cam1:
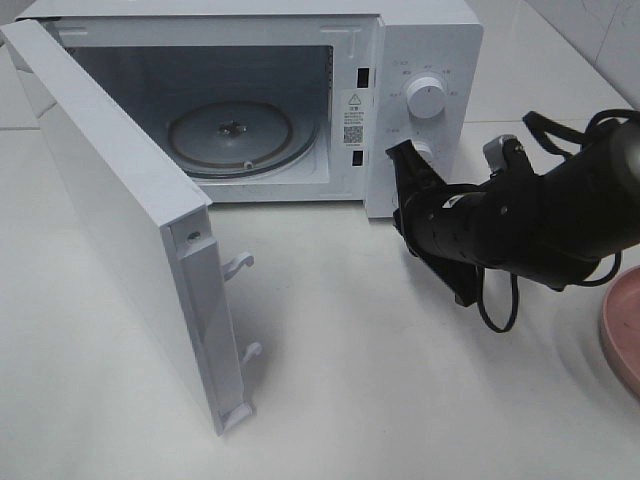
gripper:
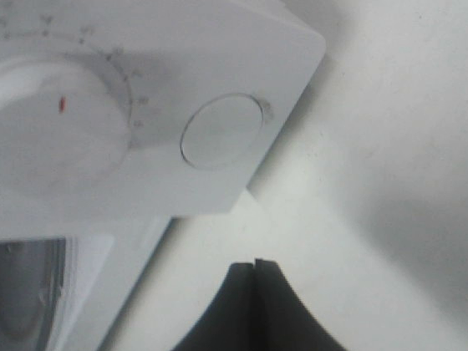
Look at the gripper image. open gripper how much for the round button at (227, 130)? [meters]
0.035

